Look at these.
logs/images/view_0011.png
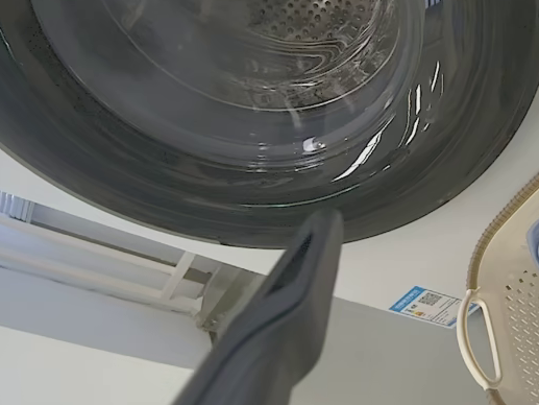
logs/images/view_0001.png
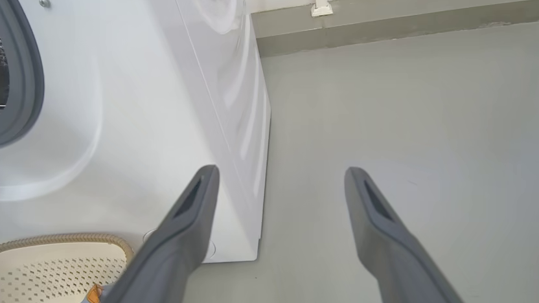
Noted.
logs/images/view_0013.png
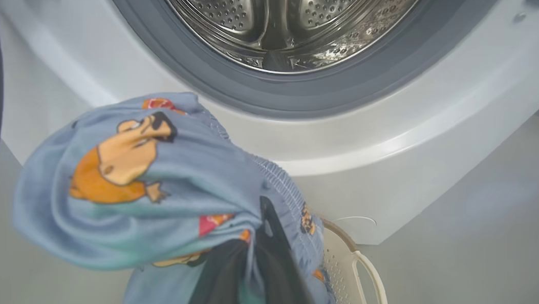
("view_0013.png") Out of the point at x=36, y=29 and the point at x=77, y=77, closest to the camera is the point at x=36, y=29.
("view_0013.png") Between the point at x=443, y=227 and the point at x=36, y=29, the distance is 0.78 meters.
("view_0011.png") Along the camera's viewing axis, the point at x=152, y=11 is 0.46 meters out.
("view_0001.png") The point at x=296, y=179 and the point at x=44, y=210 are 0.41 meters apart.
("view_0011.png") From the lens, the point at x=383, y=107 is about 0.46 meters away.
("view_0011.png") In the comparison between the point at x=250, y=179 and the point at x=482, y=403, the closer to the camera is the point at x=250, y=179.
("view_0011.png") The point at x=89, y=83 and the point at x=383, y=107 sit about 0.25 meters from each other.
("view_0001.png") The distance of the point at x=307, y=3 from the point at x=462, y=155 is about 0.74 meters.
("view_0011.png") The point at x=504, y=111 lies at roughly 0.38 meters from the camera.
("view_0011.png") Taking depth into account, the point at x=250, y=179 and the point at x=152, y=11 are 0.17 meters apart.
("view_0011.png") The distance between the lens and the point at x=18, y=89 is 0.48 meters.
